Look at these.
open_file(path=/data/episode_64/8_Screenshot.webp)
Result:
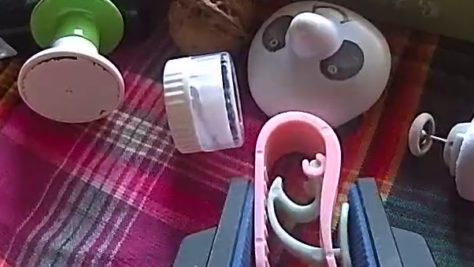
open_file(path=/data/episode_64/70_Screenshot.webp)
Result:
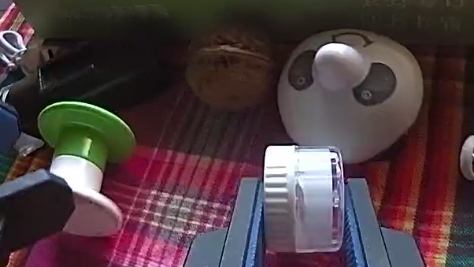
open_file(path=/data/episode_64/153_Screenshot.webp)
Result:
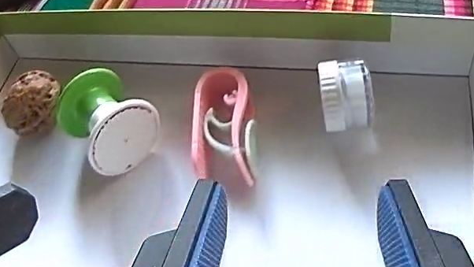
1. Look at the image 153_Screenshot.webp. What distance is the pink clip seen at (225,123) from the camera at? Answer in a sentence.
The camera is 18.5 centimeters from the pink clip seen at (225,123).
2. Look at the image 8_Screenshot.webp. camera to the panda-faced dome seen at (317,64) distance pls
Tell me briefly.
Close to 13.7 centimeters.
